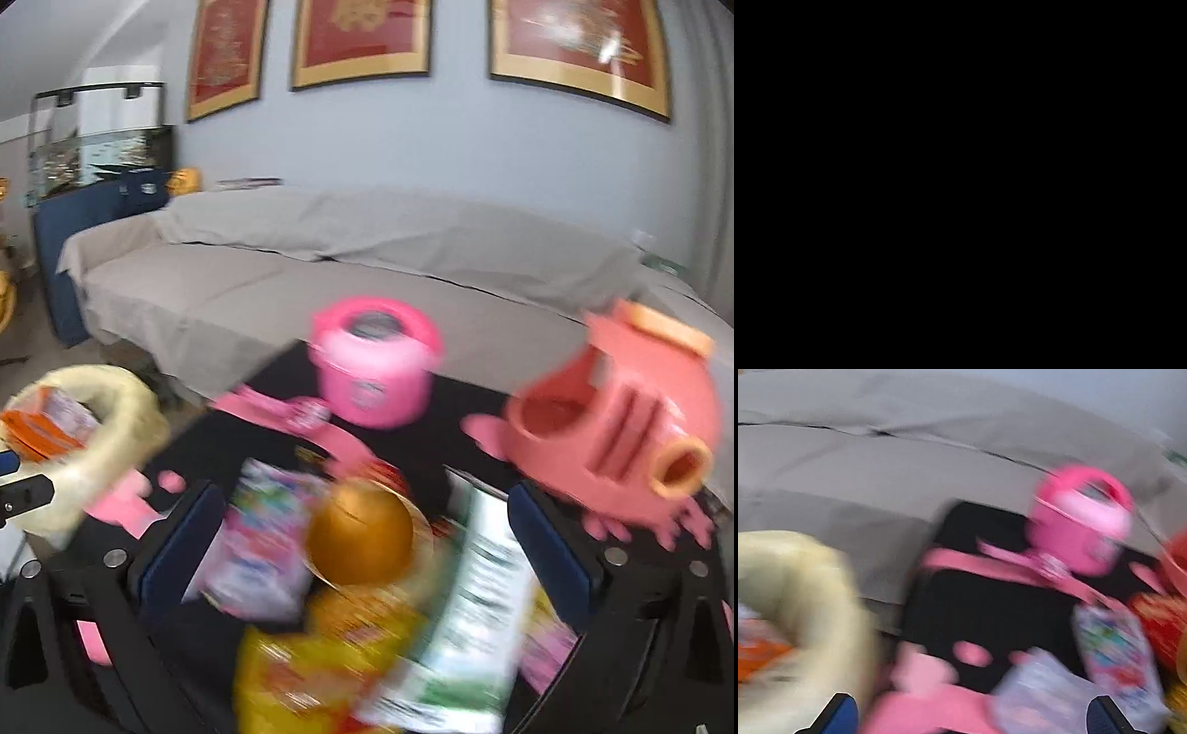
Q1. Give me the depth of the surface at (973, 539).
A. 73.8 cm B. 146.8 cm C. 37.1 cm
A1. C

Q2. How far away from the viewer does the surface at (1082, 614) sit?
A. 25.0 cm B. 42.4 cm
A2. A

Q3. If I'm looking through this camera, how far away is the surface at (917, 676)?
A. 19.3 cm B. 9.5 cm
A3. A

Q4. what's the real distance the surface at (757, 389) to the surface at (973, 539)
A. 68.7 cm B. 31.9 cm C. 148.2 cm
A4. C

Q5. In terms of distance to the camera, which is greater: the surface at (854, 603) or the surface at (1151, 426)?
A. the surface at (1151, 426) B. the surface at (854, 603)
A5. A

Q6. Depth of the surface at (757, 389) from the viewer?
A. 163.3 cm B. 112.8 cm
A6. B

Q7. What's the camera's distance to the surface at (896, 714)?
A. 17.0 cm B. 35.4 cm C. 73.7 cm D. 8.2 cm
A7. A

